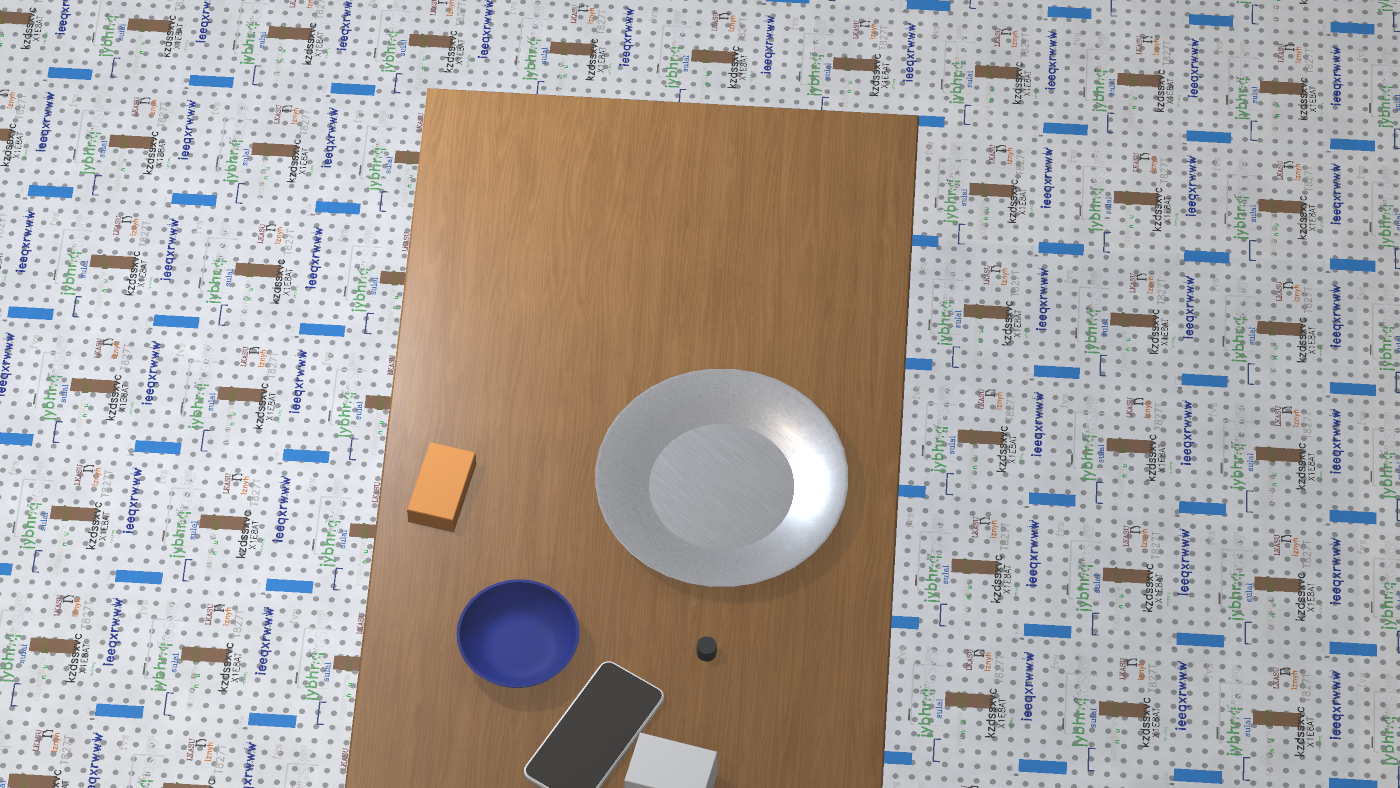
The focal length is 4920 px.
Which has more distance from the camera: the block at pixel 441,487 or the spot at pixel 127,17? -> spot at pixel 127,17
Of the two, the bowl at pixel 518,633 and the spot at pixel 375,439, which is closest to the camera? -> bowl at pixel 518,633
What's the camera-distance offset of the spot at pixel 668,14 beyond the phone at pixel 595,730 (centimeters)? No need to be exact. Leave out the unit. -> 126
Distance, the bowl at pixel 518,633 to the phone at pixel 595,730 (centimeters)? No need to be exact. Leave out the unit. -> 13
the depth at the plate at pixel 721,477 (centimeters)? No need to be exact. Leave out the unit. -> 491
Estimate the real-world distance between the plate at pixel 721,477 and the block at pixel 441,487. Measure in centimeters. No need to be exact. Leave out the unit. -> 28
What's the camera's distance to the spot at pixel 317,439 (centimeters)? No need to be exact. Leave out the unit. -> 569
